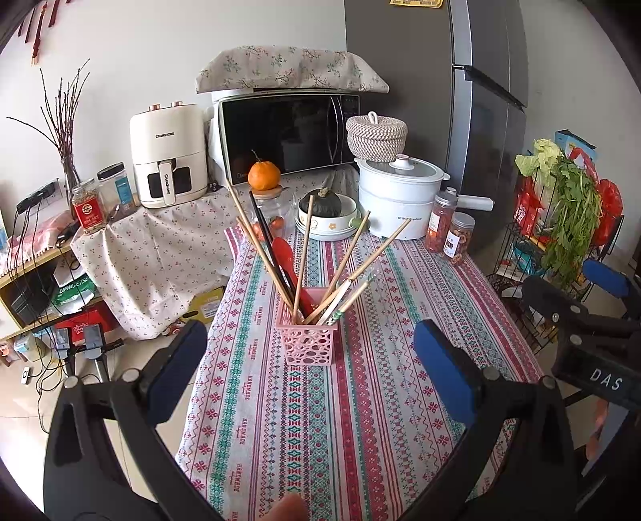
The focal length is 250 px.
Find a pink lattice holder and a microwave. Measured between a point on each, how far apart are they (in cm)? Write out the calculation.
Pink lattice holder: pixel (305, 344), depth: about 30.9 cm
Microwave: pixel (295, 129), depth: about 64.5 cm
Gap across the image: about 47.5 cm
Depth gap = 64.5 - 30.9 = 33.6 cm
Straight-line distance = sqrt(gap across the image^2 + depth gap^2) = sqrt(47.5^2 + 33.6^2) = 58.2 cm
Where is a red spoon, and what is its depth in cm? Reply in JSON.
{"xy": [283, 252], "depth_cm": 32.7}
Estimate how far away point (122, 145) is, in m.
0.63
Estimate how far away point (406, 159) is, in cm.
55.4
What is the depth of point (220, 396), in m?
0.29
